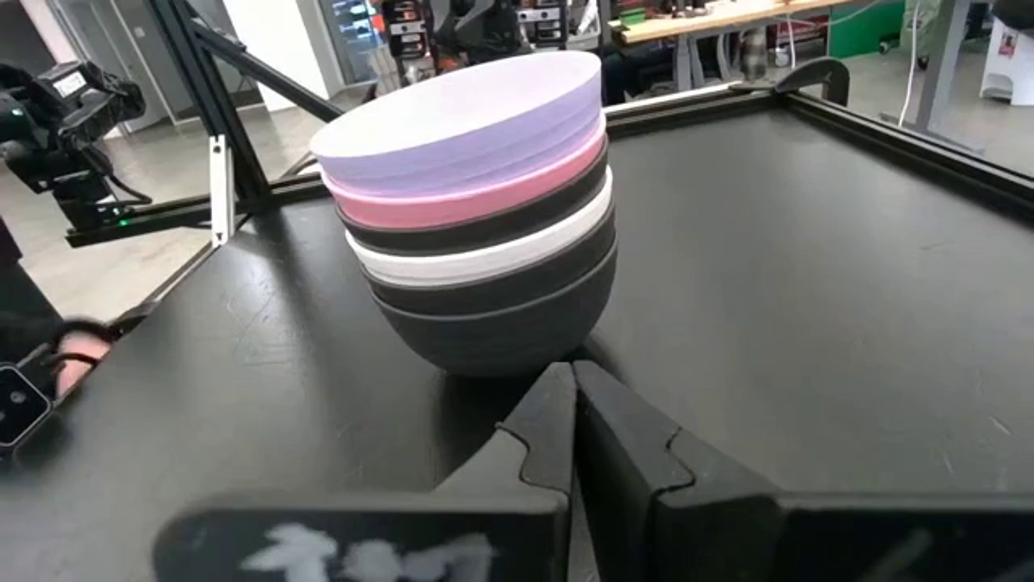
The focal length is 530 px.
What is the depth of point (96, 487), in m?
0.313
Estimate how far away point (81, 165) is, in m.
0.714
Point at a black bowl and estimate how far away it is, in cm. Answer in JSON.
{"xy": [487, 231], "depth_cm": 23.7}
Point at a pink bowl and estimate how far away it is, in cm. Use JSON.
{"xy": [428, 210], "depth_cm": 23.1}
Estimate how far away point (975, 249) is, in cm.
35.8
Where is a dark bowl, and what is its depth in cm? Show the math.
Pixel: (504, 341)
Edge pixels: (407, 343), (607, 299)
Span in pixels = √((607 − 407)² + (343 − 299)²) = 205 px
True span ≈ 11.3 cm
Depth = focal length × true span / span in pixels = 530 × 11.3 / 205 = 29.2 cm
